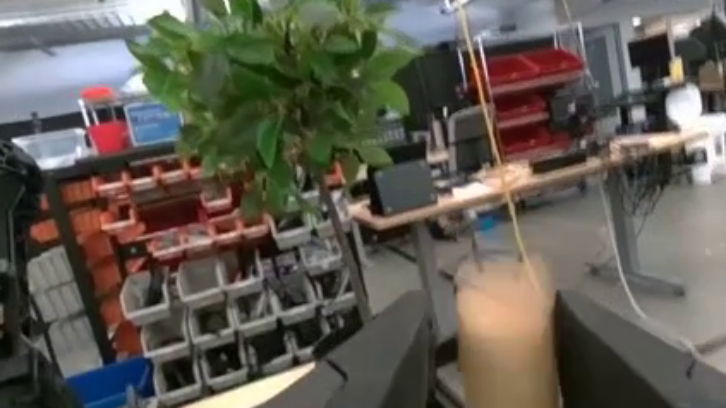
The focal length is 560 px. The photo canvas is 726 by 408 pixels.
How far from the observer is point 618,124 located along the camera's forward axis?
4878 mm

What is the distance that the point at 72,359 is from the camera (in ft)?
8.59

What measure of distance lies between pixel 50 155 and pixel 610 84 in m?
4.55

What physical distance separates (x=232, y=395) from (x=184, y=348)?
1.55 metres

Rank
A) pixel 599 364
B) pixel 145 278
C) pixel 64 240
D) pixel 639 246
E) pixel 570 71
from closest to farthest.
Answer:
pixel 599 364
pixel 145 278
pixel 64 240
pixel 639 246
pixel 570 71

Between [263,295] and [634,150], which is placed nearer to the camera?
[263,295]

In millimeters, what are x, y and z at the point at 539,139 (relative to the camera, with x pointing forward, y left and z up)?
(4290, -1412, 511)

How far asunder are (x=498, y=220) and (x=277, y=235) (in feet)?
8.18

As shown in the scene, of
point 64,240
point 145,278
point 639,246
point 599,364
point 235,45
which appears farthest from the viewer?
point 639,246

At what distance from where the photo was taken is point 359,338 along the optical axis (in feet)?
0.27

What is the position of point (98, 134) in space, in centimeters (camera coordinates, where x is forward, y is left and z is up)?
(217.7, 96.0, 25.3)

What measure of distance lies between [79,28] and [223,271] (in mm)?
3354

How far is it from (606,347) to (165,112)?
2.21 metres

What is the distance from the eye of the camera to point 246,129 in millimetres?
432

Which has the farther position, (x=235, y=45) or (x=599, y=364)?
(x=235, y=45)

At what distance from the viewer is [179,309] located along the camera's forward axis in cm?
214.7

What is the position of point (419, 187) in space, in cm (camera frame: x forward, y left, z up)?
(227.0, -23.8, 6.5)

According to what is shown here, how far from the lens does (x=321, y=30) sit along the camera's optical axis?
41.3 cm

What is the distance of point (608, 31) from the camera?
16.512 feet

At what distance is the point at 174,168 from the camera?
2.19 metres

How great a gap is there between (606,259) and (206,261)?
242.8 cm

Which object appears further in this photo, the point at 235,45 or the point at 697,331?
the point at 697,331

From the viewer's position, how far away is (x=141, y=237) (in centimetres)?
218.5
